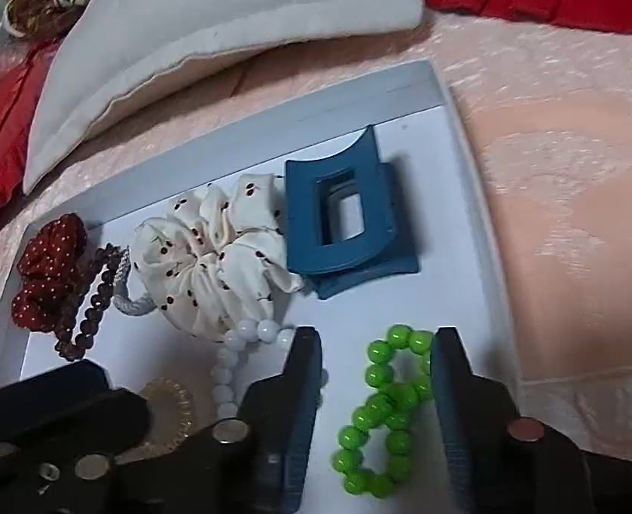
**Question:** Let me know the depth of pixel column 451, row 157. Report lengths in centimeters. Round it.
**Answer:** 21

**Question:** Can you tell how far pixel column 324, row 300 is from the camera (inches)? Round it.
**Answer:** 8

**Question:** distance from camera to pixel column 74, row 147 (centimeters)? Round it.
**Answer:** 38

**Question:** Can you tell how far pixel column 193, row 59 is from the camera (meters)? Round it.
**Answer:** 0.29

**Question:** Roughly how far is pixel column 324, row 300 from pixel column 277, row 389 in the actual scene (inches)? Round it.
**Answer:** 4

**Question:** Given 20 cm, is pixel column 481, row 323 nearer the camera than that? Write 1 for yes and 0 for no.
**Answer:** 1

